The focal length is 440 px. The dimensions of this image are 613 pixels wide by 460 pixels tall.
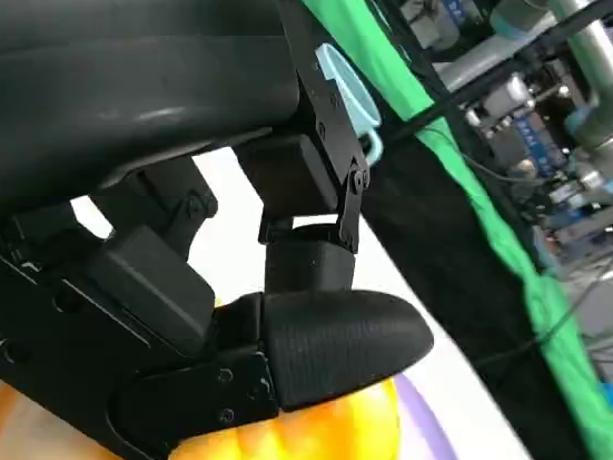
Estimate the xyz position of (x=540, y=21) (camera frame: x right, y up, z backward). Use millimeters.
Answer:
(622, 557, -1159)

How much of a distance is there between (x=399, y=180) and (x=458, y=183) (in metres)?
0.103

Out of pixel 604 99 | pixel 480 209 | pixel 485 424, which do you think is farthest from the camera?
pixel 604 99

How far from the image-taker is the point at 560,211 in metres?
1.197

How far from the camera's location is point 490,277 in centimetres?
77.9

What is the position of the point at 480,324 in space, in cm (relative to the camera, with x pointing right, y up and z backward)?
(32.0, -17.6, -80.6)

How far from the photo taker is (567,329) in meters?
0.989

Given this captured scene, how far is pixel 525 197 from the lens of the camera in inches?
47.82

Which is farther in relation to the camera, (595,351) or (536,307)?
(595,351)

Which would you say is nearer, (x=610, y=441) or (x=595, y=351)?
(x=610, y=441)

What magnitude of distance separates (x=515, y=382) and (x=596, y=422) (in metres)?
0.162

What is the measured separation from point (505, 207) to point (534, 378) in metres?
0.445

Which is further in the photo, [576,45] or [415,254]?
[576,45]

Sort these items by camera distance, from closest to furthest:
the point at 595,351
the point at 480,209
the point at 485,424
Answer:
the point at 485,424, the point at 480,209, the point at 595,351

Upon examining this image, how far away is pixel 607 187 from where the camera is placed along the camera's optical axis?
45.26 inches

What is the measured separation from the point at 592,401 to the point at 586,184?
556 mm

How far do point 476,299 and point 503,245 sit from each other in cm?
10.8

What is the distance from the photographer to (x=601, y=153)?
41.88 inches

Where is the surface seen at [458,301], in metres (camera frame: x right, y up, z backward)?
(0.279, -0.131, -0.801)

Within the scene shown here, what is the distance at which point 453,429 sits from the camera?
44.9 centimetres

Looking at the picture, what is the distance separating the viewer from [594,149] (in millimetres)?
1068

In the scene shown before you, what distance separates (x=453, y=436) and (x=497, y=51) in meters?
1.171

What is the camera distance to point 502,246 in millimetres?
765
